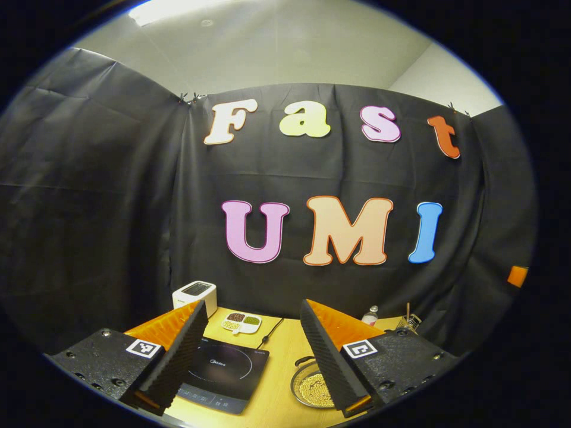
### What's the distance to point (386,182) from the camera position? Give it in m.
0.667

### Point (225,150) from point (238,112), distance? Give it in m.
0.242

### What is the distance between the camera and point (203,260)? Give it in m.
0.787

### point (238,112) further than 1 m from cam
nope

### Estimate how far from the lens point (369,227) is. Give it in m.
0.664

